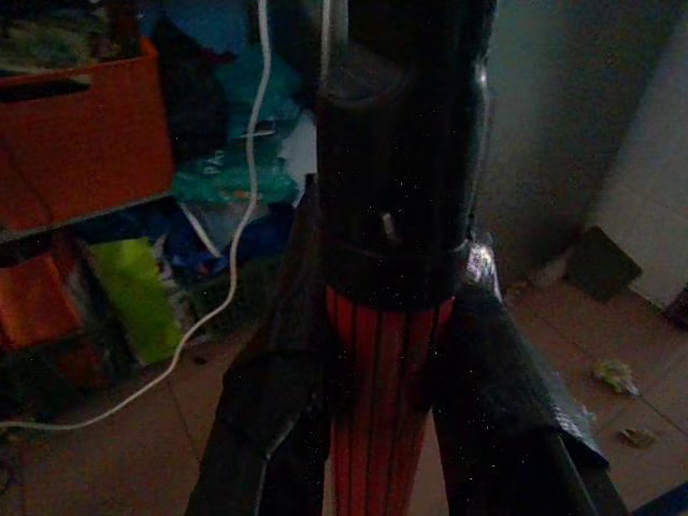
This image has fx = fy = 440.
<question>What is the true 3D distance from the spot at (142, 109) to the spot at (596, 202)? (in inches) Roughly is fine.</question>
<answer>38 in</answer>
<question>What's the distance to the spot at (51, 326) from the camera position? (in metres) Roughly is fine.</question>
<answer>0.73 m</answer>
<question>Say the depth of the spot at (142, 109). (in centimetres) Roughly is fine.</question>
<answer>58 cm</answer>
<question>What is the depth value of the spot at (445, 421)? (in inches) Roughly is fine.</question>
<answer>3 in</answer>
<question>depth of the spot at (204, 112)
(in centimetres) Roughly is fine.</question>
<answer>65 cm</answer>
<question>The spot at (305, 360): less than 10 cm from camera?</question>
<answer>yes</answer>
